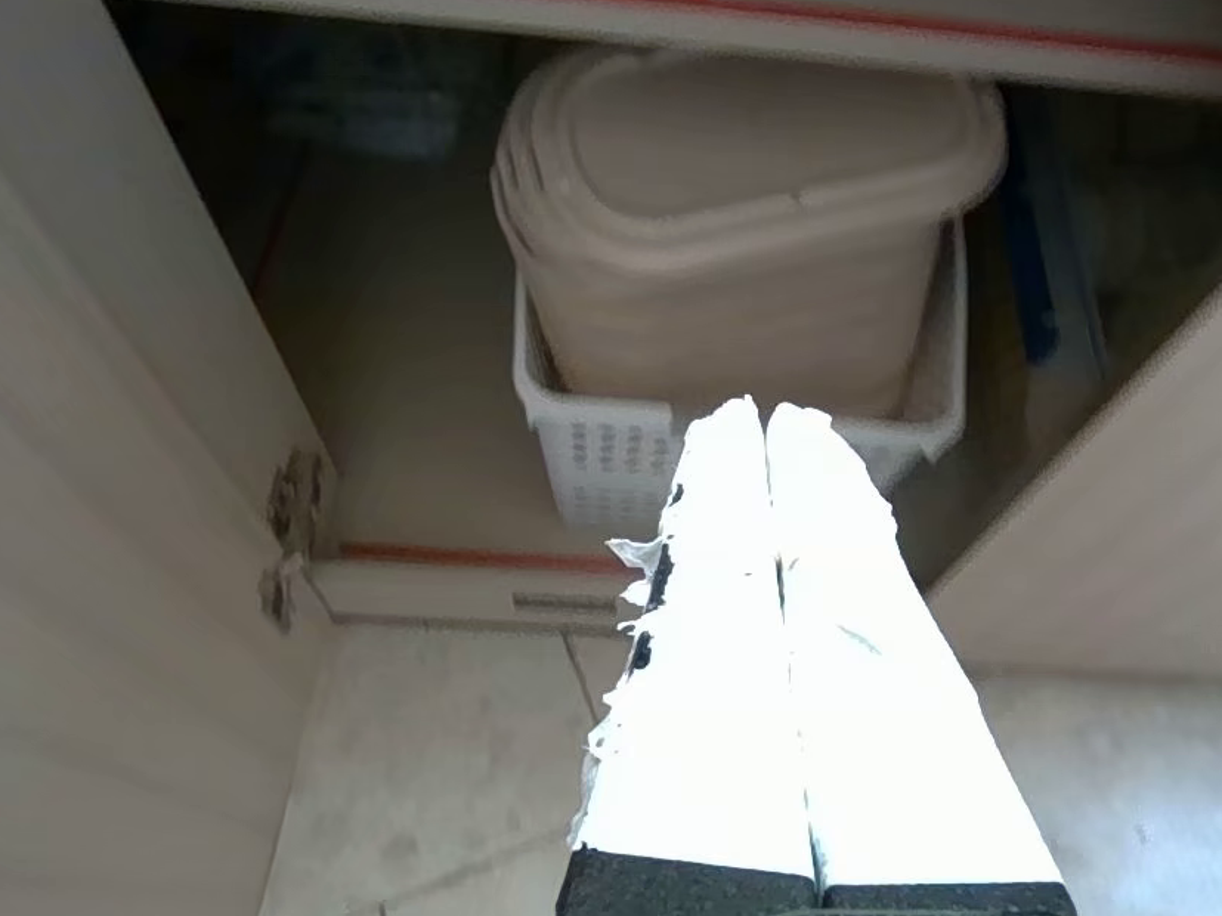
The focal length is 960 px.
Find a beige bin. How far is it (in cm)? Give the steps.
Location: (730, 192)
Edges: (498, 213), (935, 249)
Span in pixels = √((935 - 498)² + (249 - 213)²) = 438 px
Physical span ≈ 22.5 cm
Depth = focal length × physical span / span in pixels = 960 × 22.5 / 438 = 49.3 cm
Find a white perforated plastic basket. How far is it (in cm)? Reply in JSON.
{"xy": [612, 439], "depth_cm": 57.1}
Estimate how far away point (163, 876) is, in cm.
47.6
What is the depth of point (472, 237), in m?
0.82
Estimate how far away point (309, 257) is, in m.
0.80
